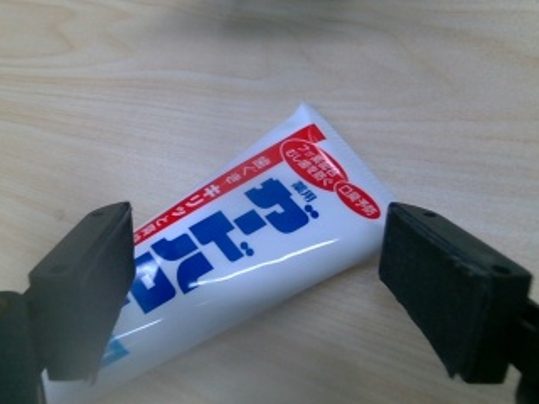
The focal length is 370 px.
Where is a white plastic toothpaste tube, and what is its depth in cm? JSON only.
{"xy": [278, 223], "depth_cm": 11.6}
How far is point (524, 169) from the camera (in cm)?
11.6
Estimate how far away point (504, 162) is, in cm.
11.8
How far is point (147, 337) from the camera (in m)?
0.115
